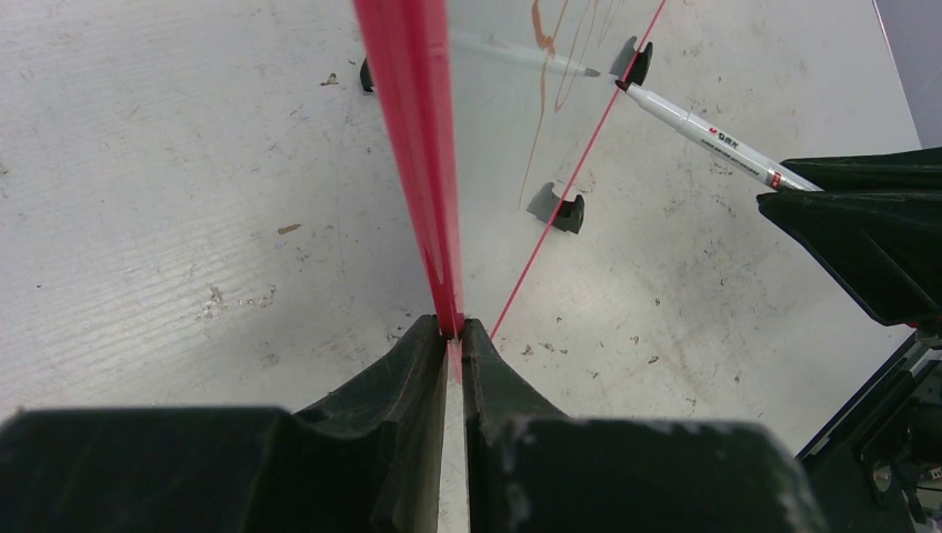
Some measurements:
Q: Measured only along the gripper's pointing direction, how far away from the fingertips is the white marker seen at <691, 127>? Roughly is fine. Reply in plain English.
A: Ignoring sideways offset, the white marker seen at <691, 127> is ahead of the fingertips along the approach axis by 4 inches.
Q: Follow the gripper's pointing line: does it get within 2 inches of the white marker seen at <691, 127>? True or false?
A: false
